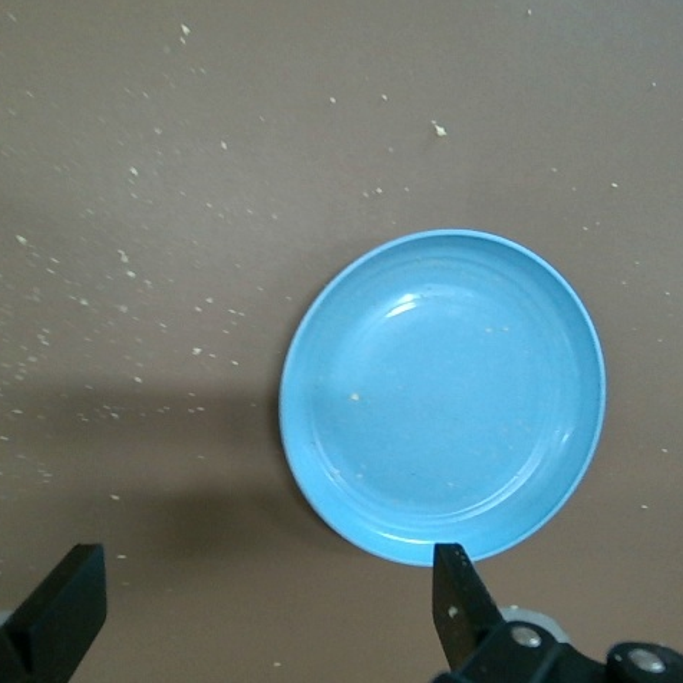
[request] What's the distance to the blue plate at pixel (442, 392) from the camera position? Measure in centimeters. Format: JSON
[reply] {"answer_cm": 34}
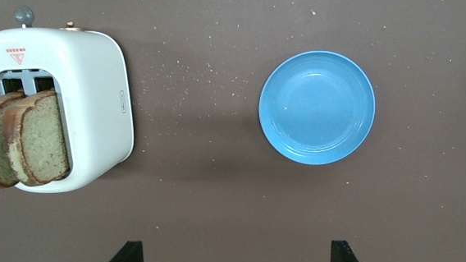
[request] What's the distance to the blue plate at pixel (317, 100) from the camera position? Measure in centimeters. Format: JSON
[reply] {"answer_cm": 56}
